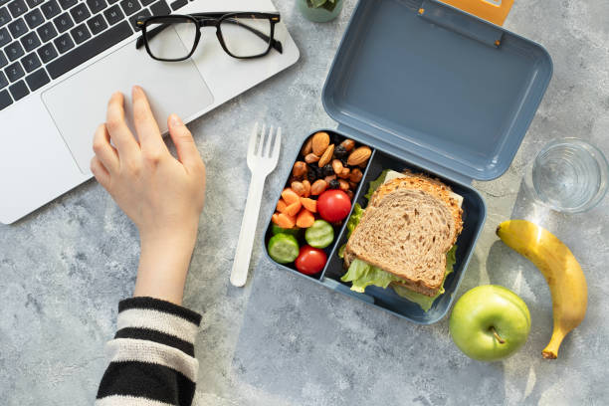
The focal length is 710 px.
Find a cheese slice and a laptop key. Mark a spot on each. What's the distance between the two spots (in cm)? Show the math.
Cheese slice: pixel (400, 175), depth ~ 73.0 cm
Laptop key: pixel (90, 50), depth ~ 71.3 cm
Difference in the image plane ~ 33.6 cm
Depth difference = 73.0 - 71.3 = 1.7 cm
Straight-line distance = sqrt(difference in the image plane**2 + depth difference**2) = sqrt(33.6**2 + 1.7**2) = 33.6 cm
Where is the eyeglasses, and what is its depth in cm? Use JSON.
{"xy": [227, 33], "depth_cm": 72.3}
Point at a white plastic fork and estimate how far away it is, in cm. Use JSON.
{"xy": [255, 198], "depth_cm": 76.0}
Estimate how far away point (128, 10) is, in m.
0.712
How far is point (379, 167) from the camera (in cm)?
75.5
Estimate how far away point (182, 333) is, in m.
0.697
